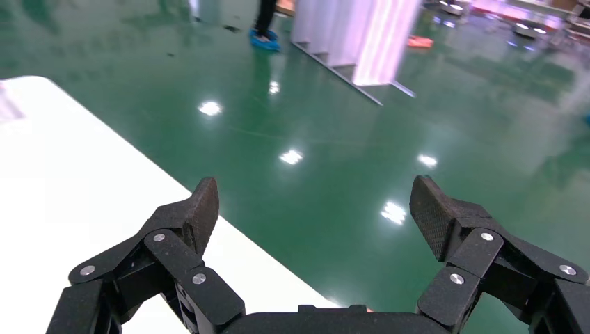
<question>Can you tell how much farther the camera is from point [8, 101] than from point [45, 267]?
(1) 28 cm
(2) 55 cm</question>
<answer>(1)</answer>
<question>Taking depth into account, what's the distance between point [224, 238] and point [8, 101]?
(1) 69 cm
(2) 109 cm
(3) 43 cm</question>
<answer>(1)</answer>
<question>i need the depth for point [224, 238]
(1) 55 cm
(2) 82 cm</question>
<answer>(1)</answer>
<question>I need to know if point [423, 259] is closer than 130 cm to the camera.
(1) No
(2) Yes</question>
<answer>(2)</answer>
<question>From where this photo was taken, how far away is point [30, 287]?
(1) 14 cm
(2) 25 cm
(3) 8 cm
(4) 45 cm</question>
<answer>(4)</answer>
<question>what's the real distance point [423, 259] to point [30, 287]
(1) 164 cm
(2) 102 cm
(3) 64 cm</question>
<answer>(3)</answer>
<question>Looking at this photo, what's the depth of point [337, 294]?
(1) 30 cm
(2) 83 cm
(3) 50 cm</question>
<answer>(3)</answer>
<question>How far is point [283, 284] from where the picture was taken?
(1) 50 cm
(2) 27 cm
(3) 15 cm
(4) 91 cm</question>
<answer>(1)</answer>
